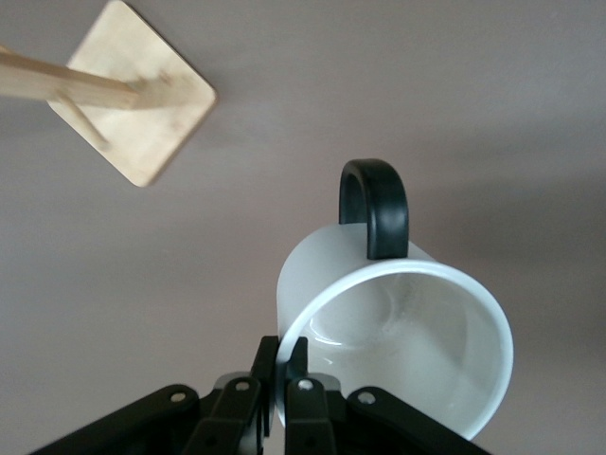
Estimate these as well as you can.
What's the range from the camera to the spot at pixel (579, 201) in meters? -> About 0.430 m
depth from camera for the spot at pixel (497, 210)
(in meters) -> About 0.443 m
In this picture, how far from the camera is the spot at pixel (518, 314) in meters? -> About 0.471 m
